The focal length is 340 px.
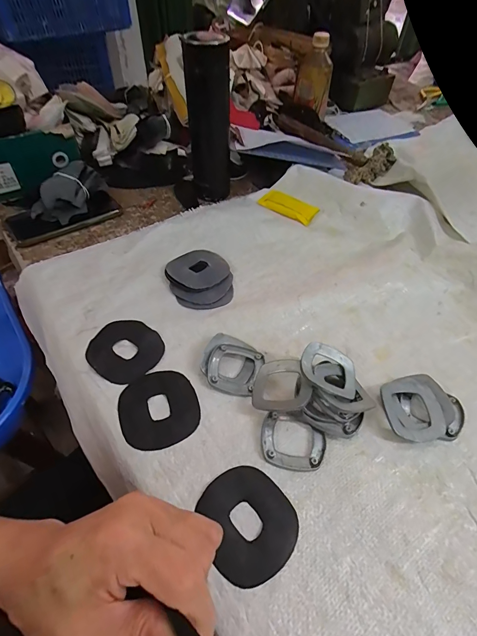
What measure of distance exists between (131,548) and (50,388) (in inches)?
43.24

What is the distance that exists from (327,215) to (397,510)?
45.1cm

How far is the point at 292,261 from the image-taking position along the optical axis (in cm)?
50.4

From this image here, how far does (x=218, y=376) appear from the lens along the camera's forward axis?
0.366 metres

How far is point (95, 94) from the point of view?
63.6 cm

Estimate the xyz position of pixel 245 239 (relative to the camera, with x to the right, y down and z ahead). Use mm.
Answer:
(11, -123, 533)

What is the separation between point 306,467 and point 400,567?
0.328ft

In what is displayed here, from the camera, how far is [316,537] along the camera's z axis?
0.281m

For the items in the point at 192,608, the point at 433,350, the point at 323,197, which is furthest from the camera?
the point at 323,197

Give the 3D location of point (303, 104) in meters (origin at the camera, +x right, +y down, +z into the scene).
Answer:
(0.142, -0.467, 0.742)

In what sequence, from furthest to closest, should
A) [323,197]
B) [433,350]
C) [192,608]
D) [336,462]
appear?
[323,197] → [433,350] → [336,462] → [192,608]

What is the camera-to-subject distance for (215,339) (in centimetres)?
39.1

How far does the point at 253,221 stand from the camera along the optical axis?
563 millimetres

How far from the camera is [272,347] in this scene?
0.405 meters

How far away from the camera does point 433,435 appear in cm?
33.0

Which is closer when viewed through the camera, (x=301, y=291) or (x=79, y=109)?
(x=301, y=291)

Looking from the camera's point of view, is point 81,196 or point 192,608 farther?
point 81,196

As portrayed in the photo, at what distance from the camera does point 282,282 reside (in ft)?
1.561

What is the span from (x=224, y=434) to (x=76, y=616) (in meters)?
0.188

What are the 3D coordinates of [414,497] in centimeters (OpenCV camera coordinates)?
(15.8, 16.1, 30.4)

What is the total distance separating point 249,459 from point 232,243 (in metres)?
0.326

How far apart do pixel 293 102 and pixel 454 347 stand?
2.116 feet

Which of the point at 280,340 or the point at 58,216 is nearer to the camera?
the point at 280,340
